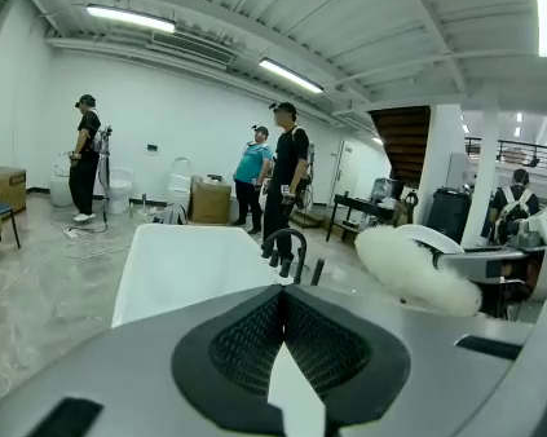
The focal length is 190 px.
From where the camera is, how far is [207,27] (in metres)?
1.837

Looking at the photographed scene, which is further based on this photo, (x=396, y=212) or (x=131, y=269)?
(x=396, y=212)

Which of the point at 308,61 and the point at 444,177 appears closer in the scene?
the point at 308,61

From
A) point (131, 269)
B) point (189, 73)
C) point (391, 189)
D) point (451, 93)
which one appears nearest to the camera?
point (131, 269)

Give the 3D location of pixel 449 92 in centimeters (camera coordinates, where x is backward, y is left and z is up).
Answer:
(-183.2, -253.3, 172.0)

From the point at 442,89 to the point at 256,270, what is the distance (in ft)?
11.159

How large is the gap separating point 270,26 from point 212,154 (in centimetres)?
231.9

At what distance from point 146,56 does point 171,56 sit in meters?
0.378

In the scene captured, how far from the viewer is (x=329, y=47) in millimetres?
1947

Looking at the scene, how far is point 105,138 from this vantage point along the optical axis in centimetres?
180.0

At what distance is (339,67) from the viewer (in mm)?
2389

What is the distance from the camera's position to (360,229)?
10.009 feet

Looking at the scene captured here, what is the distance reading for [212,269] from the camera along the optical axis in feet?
4.355

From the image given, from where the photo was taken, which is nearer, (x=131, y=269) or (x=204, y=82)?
(x=131, y=269)

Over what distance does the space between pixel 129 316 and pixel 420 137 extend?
4720mm

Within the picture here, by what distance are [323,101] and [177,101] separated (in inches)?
119.66

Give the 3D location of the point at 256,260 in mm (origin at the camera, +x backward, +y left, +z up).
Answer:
(-1102, 95, -238)

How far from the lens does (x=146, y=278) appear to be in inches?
42.21

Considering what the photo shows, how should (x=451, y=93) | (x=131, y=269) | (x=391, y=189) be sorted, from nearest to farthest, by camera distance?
1. (x=131, y=269)
2. (x=451, y=93)
3. (x=391, y=189)

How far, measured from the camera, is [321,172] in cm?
476.0

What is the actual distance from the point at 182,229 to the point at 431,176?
3.476 metres

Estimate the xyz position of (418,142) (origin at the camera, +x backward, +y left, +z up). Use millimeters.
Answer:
(-3251, -2996, 1484)

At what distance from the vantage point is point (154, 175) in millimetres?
3033
